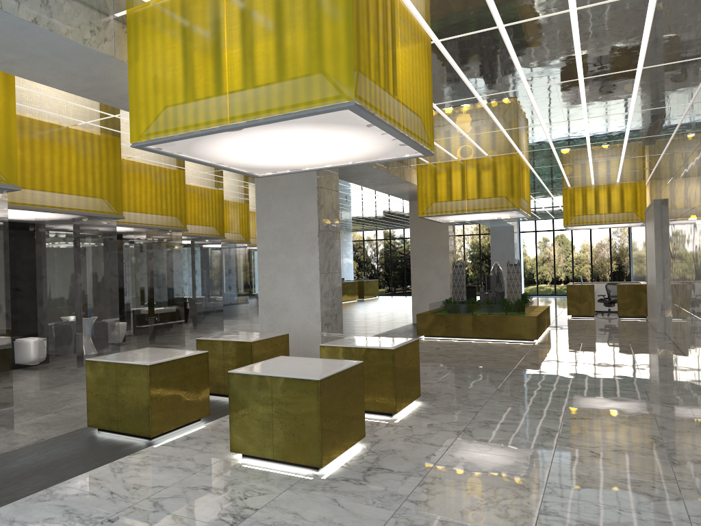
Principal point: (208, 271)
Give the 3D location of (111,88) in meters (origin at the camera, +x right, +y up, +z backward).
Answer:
(-1.51, 2.87, -9.15)

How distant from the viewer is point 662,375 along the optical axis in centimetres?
1248

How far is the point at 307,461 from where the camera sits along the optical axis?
700 centimetres

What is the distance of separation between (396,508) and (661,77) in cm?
1029

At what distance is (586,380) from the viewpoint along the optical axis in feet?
40.0

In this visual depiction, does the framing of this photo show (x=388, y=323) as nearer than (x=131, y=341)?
No

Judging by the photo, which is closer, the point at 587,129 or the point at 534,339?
the point at 587,129

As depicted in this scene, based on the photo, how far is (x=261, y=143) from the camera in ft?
25.6

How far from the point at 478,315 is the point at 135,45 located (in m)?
15.7

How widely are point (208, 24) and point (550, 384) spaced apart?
9954mm

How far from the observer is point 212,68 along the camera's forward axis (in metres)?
6.97

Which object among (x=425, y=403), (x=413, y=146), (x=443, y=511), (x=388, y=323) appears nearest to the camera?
(x=443, y=511)

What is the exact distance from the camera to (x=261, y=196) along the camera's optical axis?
1419cm

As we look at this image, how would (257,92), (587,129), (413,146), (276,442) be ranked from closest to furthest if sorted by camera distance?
1. (257,92)
2. (276,442)
3. (413,146)
4. (587,129)

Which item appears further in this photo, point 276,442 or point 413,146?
point 413,146

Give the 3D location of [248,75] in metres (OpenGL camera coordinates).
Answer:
(0.46, 2.25, -6.70)

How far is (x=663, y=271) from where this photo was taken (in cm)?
1968

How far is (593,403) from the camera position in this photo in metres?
10.1

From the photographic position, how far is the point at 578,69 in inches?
416

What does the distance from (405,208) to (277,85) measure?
97.0ft

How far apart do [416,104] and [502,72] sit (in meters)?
3.64

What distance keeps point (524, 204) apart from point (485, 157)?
7.30 feet

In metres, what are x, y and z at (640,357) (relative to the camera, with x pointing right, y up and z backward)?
(10.98, -2.19, -14.86)
